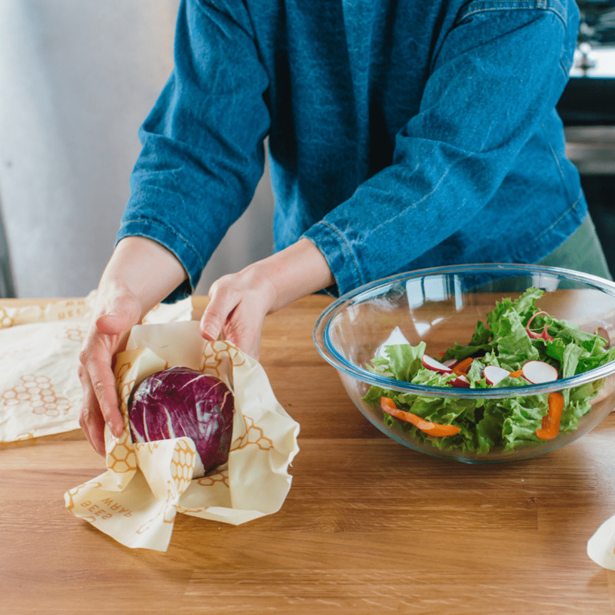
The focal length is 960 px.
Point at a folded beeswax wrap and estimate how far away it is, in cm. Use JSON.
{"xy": [171, 462], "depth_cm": 104.9}
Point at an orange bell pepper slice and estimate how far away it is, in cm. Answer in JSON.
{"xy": [417, 420], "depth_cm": 105.8}
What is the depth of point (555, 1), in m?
1.296
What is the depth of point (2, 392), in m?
1.351
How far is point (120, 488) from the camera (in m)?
1.090
